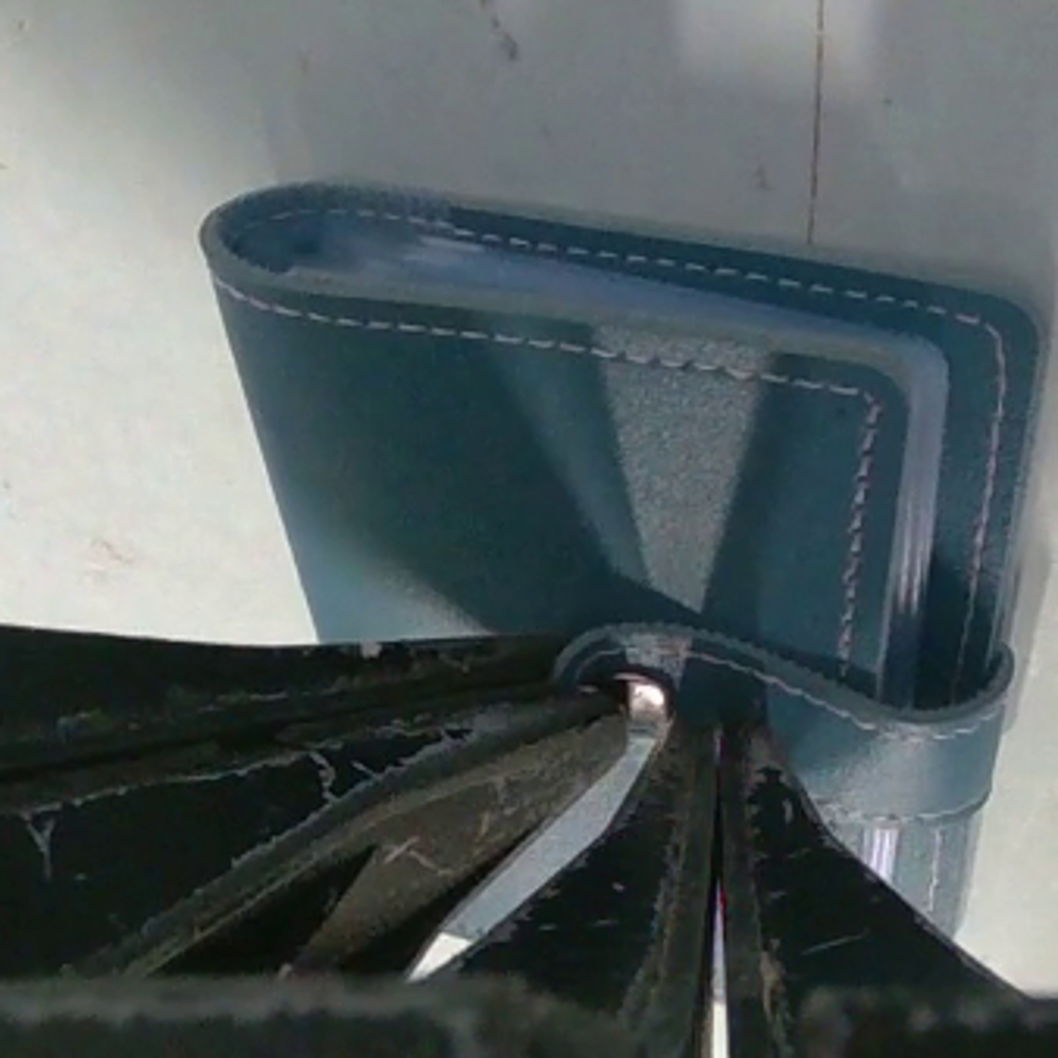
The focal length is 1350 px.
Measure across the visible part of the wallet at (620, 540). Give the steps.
Real size ≈ 7.7 cm
Endpoints: (271, 473), (1005, 614)
Size in the image = √((1005 - 271)² + (614 - 473)²) = 747 px
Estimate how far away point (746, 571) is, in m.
0.131
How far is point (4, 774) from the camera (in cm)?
9.0
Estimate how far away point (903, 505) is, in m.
0.122
